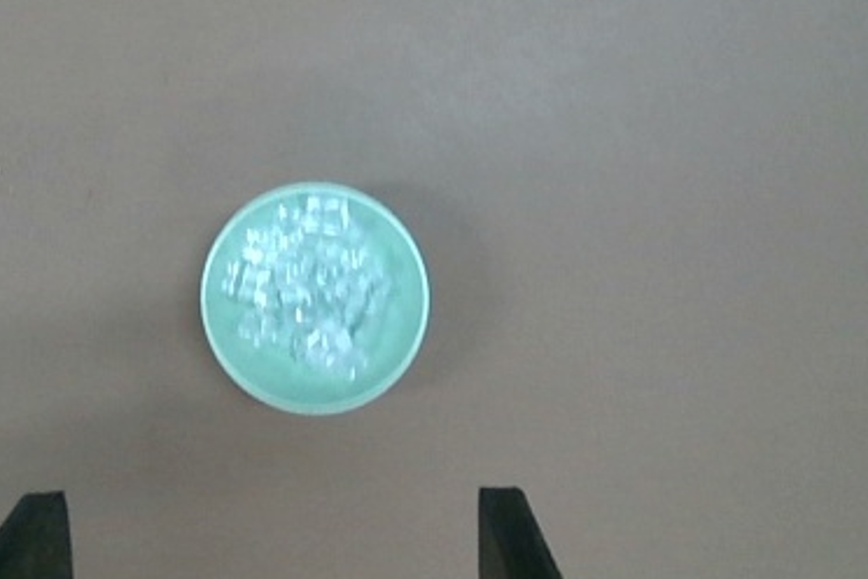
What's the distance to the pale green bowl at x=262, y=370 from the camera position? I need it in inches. 21.8
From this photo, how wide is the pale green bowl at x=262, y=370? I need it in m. 0.136
